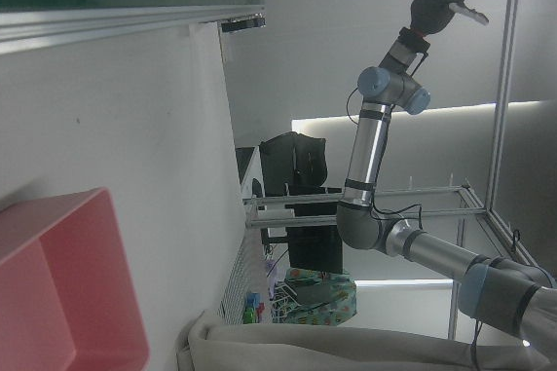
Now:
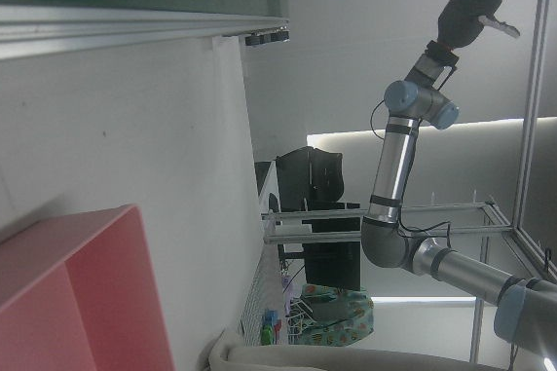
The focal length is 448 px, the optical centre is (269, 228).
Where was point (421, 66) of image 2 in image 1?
[394, 53]
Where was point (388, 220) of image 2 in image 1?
[362, 203]
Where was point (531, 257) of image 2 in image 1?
[501, 238]
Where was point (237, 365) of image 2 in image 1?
[214, 343]
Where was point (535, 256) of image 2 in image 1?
[504, 237]
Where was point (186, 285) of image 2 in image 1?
[164, 267]
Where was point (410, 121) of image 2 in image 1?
[382, 106]
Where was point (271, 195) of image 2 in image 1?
[254, 180]
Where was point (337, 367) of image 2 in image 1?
[311, 344]
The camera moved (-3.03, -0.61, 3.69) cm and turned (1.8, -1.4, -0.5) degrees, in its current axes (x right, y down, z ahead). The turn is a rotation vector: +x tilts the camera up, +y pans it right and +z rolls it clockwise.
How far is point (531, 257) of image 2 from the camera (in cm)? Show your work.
Match in image 1: (501, 238)
Lens distortion: small
Without the rotation = (501, 238) rotated by (-1.8, 1.4, 0.5) degrees = (515, 254)
Disparity in x = 515 - 531 = -16 px
Pixels from centre = 515 - 269 = 246 px
Depth = (focal length * move right - pixels from centre * move ahead) / disparity = (448 * (-3.03) - 246 * 3.69) / (-16) = (-1357.44 - 907.74) / (-16) = -2265.18 / (-16) = 141.6 cm
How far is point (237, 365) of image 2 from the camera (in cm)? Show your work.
Match in image 1: (214, 343)
Lens distortion: small
Without the rotation = (214, 343) rotated by (-1.8, 1.4, 0.5) degrees = (224, 357)
Disparity in x = 224 - 237 = -13 px
Pixels from centre = 224 - 269 = -45 px
Depth = (focal length * move right - pixels from centre * move ahead) / disparity = (448 * (-3.03) - (-45) * 3.69) / (-13) = (-1357.44 - (-166.05)) / (-13) = -1191.39 / (-13) = 91.6 cm
